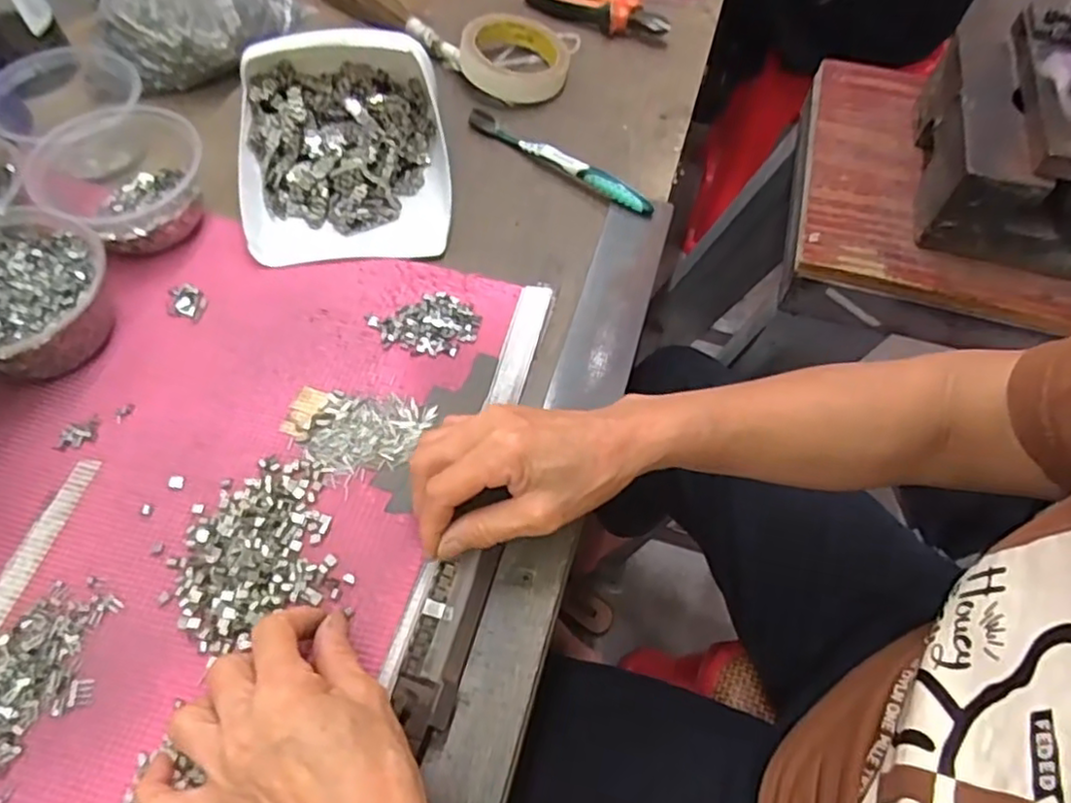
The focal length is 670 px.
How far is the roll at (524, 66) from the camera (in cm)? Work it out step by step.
Endpoints: (457, 47), (575, 47)
Physical size ≈ 10.8 cm
Apparent size = 575 - 457 = 118 px
Distance from the camera = focal length · physical size / apparent size = 670 · 10.8 / 118 = 61.3 cm
